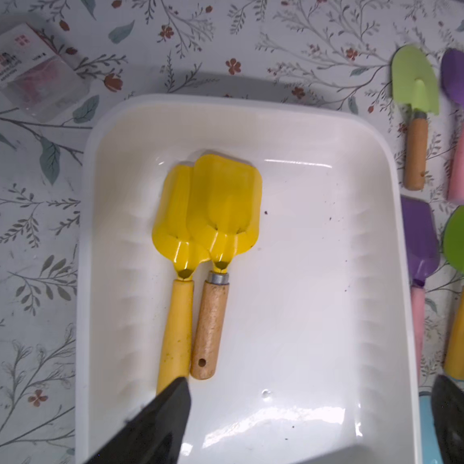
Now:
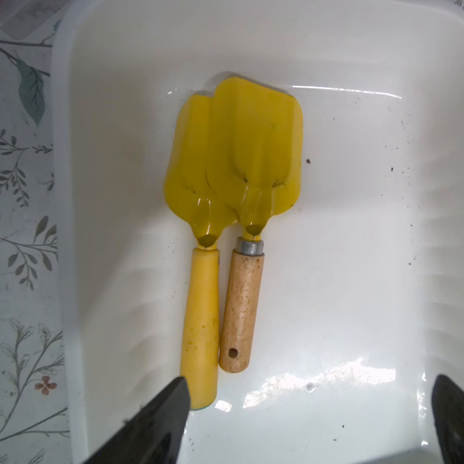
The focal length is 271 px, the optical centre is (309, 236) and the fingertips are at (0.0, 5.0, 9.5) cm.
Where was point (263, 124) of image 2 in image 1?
[231, 187]
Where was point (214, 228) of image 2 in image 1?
[190, 264]
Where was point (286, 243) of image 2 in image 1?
[247, 275]
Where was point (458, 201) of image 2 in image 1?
[378, 243]
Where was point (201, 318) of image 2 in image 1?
[177, 334]
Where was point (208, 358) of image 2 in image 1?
[182, 367]
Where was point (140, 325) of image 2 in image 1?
[125, 342]
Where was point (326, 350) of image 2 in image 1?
[277, 362]
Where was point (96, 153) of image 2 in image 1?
[106, 210]
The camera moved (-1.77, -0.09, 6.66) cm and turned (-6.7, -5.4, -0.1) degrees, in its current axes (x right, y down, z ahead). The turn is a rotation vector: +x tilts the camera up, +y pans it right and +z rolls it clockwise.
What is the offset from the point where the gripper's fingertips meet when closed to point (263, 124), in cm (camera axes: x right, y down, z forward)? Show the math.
Same point in image 1: (231, 187)
Lens distortion: small, but non-square pixels can throw off triangulation
Estimated depth: about 17.9 cm
Right of the camera: about -3.0 cm
Down from the camera: about -7.0 cm
From the fingertips = (right, down, depth) - fingertips = (-3.0, -7.0, 17.9) - (0.0, 5.0, 9.5) = (-3.0, -12.0, 8.4) cm
Would the fingertips close on that exact spot? no
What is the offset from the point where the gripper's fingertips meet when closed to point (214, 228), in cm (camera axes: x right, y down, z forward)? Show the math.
Same point in image 1: (190, 264)
Lens distortion: small
Without the rotation = (190, 264) rotated by (6.7, 5.4, 0.1) degrees = (220, 232)
Shift in x = 220 - 214 = 6 px, too small to triangulate
Estimated depth: about 17.3 cm
Right of the camera = (x - centre x) * depth / focal length = (214 - 309) * 17.3 / 271 = -6.1 cm
Down from the camera = (y - centre y) * depth / focal length = (228 - 236) * 17.3 / 271 = -0.5 cm
From the fingertips = (right, down, depth) - fingertips = (-6.1, -0.5, 17.3) - (0.0, 5.0, 9.5) = (-6.1, -5.5, 7.8) cm
Would the fingertips close on that exact spot? no
